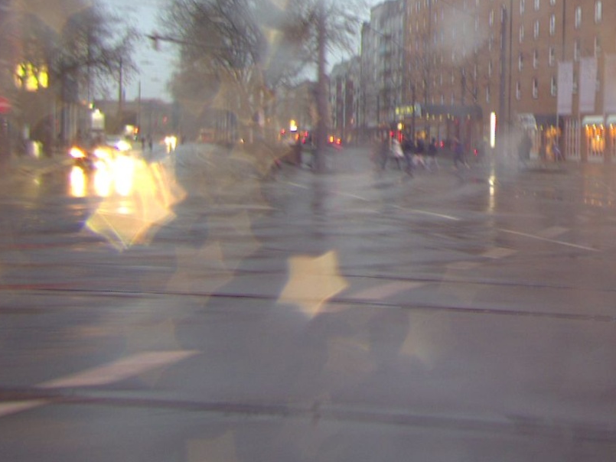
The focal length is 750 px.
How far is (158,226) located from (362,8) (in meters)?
56.3

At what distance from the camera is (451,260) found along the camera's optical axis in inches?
377

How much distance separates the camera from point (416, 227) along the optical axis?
44.0 ft

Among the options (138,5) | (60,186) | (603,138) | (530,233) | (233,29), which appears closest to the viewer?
(530,233)

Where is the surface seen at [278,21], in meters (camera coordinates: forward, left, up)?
(48.90, 1.88, 12.92)

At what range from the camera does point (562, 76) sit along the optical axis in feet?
183

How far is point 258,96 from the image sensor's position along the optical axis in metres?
72.5

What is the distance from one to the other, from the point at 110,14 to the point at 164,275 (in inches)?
3047

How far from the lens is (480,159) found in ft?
157

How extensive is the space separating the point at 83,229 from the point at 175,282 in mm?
5593

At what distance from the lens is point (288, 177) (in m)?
34.6

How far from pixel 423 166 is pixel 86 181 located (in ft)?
56.2

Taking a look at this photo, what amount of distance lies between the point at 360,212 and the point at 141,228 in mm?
21890

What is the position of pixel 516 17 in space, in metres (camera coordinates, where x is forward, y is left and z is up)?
(73.02, -20.94, 20.79)

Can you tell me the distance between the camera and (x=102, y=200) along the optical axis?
1864cm

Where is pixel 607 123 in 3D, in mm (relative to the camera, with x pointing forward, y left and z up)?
(57460, -24077, 8222)

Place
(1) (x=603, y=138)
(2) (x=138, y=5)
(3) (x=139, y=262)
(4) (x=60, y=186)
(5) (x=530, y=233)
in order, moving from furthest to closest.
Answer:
(2) (x=138, y=5)
(1) (x=603, y=138)
(4) (x=60, y=186)
(5) (x=530, y=233)
(3) (x=139, y=262)

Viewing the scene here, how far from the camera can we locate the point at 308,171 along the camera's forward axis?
34.7 m

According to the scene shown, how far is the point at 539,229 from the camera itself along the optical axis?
12778 millimetres

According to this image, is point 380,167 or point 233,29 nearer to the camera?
point 380,167

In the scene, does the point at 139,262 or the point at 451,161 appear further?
the point at 451,161

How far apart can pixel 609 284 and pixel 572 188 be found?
34883 mm

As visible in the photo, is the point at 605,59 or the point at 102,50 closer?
the point at 605,59
